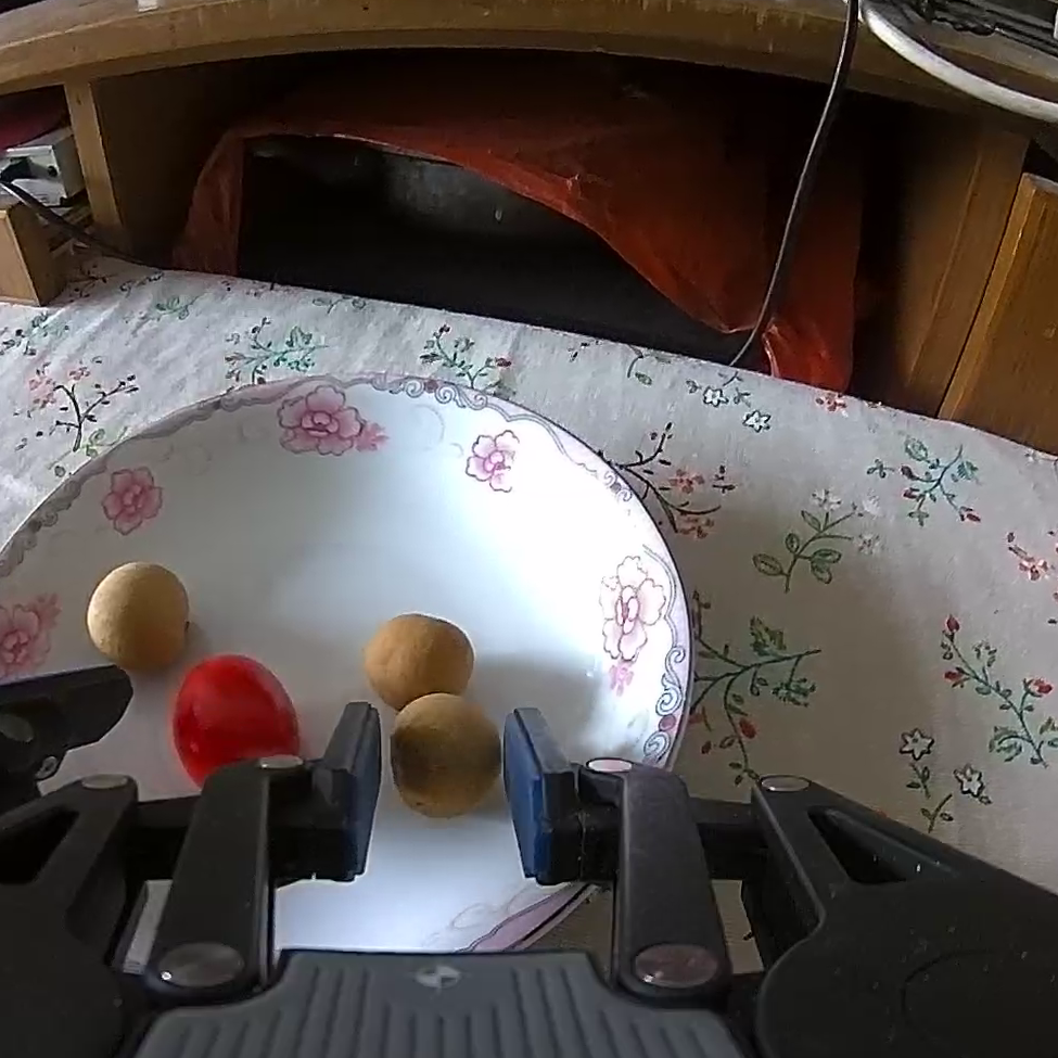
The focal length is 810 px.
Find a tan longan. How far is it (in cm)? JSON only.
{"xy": [444, 741], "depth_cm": 16.4}
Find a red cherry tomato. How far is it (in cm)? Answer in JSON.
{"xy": [233, 712], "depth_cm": 16.9}
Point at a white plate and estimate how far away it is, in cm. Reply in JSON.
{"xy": [311, 511], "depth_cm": 23.9}
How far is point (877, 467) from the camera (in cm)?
24.4
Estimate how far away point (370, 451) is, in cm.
24.4
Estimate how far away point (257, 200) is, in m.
0.395
